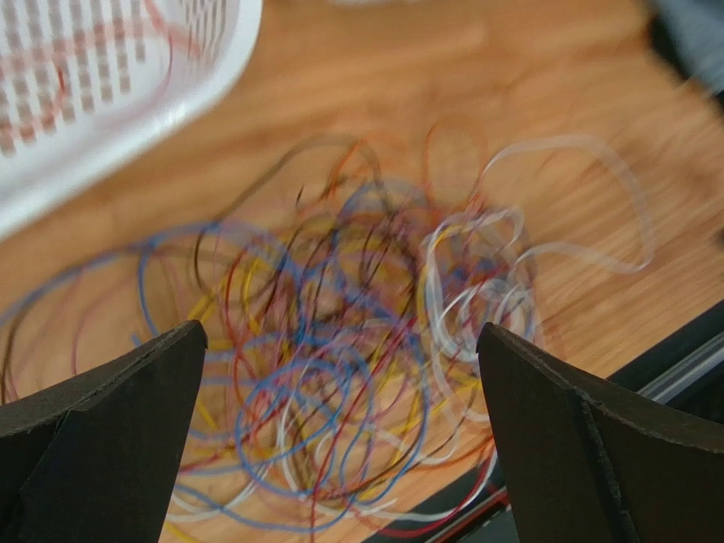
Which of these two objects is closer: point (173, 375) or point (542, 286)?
point (173, 375)

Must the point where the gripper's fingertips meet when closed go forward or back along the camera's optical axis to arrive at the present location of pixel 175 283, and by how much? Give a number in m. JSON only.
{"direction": "forward", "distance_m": 0.137}

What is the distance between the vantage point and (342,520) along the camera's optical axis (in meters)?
0.314

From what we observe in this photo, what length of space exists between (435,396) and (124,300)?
0.213m

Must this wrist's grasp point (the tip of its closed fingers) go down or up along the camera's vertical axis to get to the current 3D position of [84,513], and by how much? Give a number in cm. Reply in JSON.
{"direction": "down", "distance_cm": 2.0}

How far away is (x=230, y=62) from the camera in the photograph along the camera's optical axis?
231 millimetres

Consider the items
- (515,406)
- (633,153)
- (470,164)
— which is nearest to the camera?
(515,406)

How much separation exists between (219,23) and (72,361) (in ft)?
0.655

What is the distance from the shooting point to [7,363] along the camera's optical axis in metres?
0.250

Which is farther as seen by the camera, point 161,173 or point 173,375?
point 161,173

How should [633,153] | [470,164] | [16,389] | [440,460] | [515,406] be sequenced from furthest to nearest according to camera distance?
[633,153]
[470,164]
[440,460]
[16,389]
[515,406]

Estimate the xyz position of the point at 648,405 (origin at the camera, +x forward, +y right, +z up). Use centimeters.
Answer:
(8.9, 5.1, -2.4)

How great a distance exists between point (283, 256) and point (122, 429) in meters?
0.224

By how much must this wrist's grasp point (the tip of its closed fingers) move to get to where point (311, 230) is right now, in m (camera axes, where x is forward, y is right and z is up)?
(0.171, -0.027, 0.047)

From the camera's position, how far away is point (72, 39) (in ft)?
0.862

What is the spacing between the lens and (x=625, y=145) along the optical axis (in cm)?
44.1

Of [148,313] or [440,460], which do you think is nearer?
[148,313]

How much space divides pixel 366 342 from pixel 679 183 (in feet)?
1.143

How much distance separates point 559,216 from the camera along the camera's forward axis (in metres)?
0.405

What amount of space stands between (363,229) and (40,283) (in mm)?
195

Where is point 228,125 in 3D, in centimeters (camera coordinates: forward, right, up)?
(30.7, -8.4, 9.2)

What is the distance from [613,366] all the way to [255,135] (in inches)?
13.42

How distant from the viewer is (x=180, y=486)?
278 millimetres

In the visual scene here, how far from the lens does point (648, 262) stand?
1.445 feet

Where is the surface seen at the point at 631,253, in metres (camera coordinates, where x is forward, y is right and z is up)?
(0.433, 0.234, 0.015)

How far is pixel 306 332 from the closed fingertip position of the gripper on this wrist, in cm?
16.6

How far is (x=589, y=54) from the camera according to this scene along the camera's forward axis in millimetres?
433
